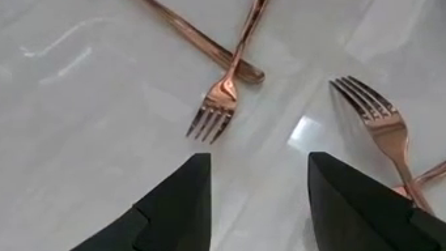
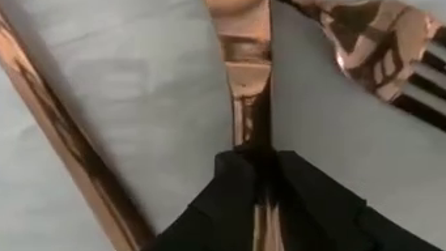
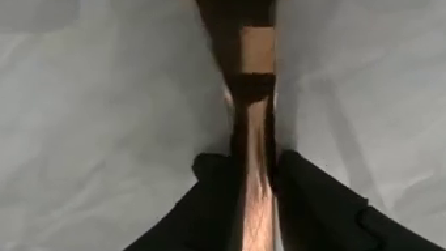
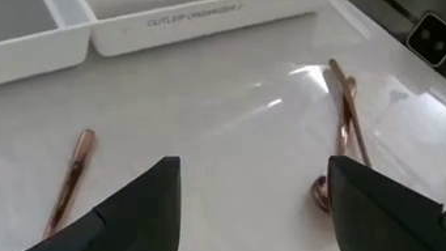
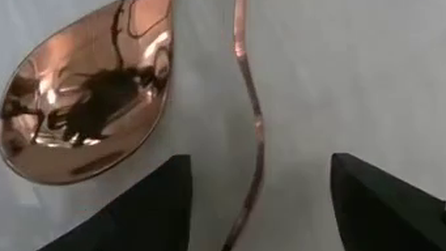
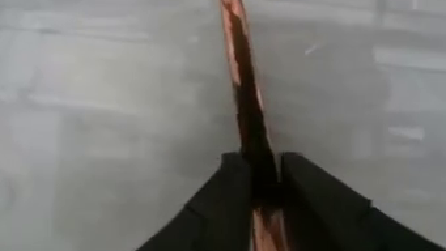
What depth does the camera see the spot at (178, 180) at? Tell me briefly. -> The depth at the spot at (178, 180) is 0.116 m.
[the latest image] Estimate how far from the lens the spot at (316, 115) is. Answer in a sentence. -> The z-distance from the camera to the spot at (316, 115) is 0.113 m.
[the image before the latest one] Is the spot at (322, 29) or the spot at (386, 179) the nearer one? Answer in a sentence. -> Weighing the spot at (322, 29) against the spot at (386, 179) for camera distance, the nearer is the spot at (386, 179).
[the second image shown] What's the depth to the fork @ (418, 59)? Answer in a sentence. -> From where the picture was taken, the fork @ (418, 59) is about 0.101 m away.
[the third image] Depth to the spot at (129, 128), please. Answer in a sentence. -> By my estimate, the spot at (129, 128) is 0.104 m from the camera.
